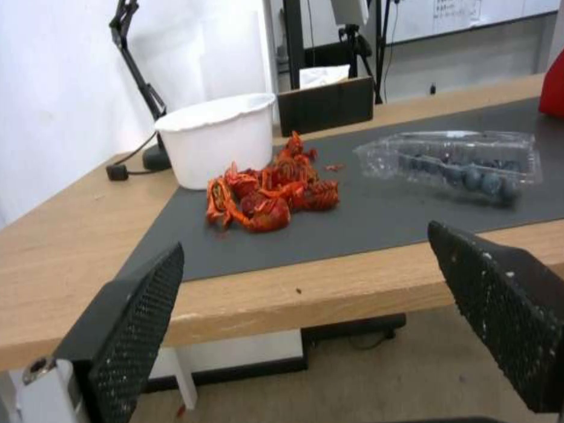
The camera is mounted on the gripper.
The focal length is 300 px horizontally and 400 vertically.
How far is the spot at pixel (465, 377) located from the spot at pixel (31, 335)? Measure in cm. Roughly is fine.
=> Roughly 123cm.
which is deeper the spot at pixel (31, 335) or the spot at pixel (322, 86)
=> The spot at pixel (322, 86) is the more distant one.
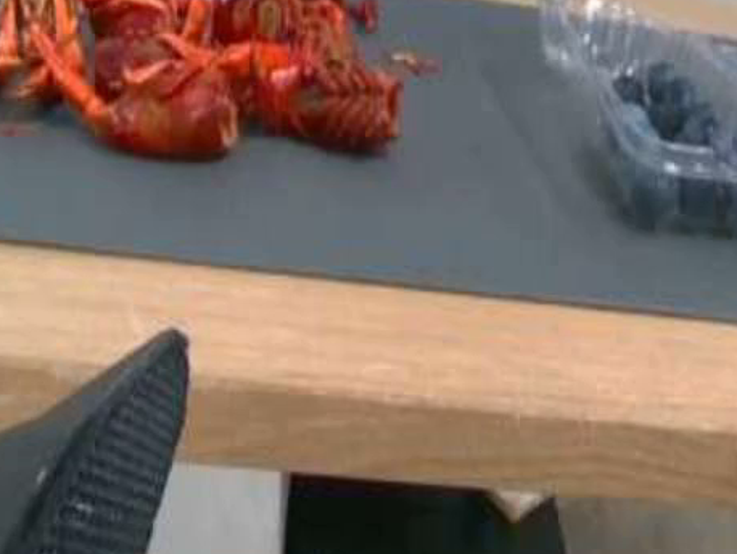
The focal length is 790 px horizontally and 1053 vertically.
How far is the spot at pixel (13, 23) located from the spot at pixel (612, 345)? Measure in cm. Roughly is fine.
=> Roughly 29cm.
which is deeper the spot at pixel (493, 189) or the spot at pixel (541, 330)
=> The spot at pixel (493, 189) is the more distant one.
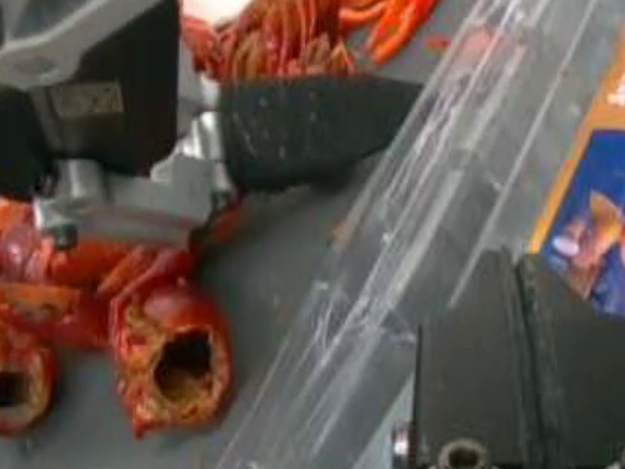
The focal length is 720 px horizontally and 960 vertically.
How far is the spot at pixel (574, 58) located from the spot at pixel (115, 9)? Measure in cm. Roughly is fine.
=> Roughly 15cm.
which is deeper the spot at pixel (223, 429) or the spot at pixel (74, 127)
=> The spot at pixel (223, 429) is the more distant one.
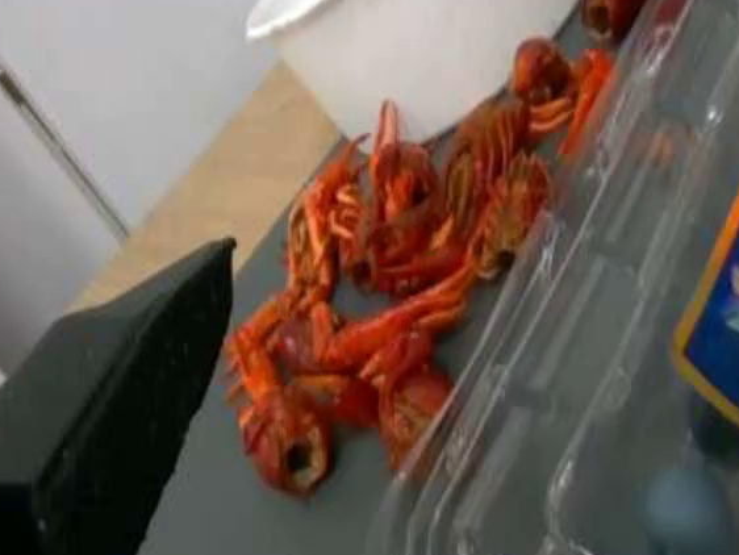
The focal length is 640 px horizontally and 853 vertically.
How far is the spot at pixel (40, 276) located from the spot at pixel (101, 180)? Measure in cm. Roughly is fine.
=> Roughly 15cm.
